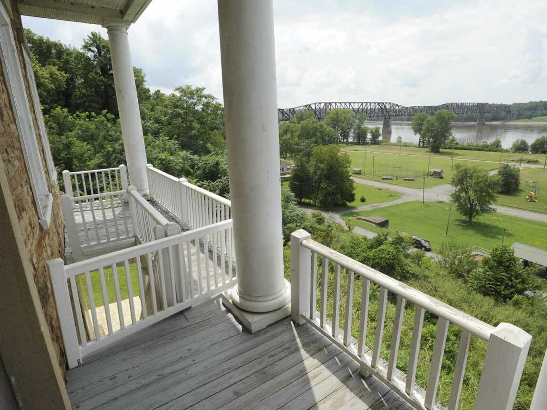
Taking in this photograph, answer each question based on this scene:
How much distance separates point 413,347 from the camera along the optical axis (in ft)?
5.04

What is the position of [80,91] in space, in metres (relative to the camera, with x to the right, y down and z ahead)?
(-9.70, -5.69, 14.22)

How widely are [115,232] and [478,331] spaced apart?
5020 mm

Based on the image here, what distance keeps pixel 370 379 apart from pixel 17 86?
421cm

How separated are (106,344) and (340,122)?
3374cm

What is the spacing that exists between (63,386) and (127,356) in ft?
3.57

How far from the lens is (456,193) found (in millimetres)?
31726

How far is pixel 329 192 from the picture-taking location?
35.0 meters

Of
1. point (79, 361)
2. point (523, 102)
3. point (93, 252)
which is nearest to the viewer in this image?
point (79, 361)

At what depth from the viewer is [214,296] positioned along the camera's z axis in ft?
9.52

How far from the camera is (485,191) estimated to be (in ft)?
90.9

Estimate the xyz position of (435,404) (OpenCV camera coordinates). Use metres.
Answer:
(0.91, 1.12, 1.63)

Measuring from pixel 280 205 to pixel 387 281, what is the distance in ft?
3.05

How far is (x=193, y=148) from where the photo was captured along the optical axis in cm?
1584

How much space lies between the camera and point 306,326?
7.92 ft

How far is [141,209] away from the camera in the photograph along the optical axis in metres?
3.58

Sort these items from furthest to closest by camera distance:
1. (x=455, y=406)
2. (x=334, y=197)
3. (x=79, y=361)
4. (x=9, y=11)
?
(x=334, y=197), (x=9, y=11), (x=79, y=361), (x=455, y=406)

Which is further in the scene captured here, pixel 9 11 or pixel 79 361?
pixel 9 11

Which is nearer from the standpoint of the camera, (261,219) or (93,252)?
(261,219)

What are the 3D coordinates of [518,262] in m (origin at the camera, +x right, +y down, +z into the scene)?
(16.81, 3.93, 20.15)

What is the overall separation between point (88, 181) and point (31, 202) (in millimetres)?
8829

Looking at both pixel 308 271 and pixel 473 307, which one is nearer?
pixel 308 271

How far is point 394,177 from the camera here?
45553 mm
